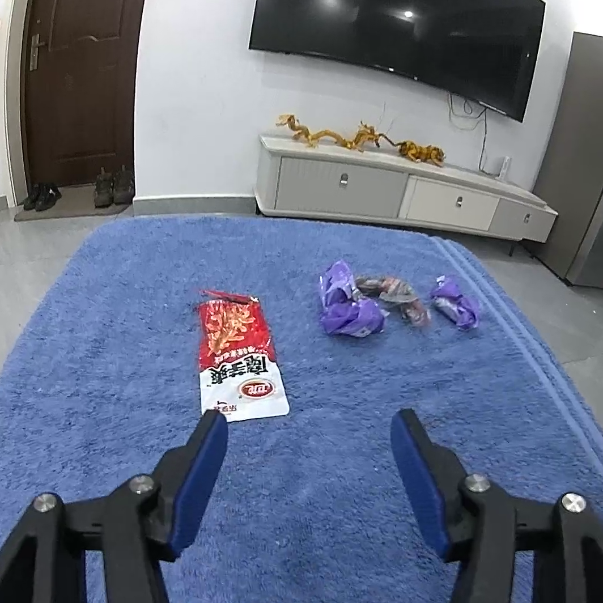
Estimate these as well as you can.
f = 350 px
If the wrist rolled 180 degrees so the camera is upside down, would the crumpled purple wrapper show up to the left or right of the flat red-and-white snack packet at x=240, y=360? Answer: left
To put a marker next to the flat red-and-white snack packet at x=240, y=360 on the side nearest the crumpled purple wrapper, should it go on the left or right of the flat red-and-white snack packet at x=240, y=360 in the photo? Answer: right
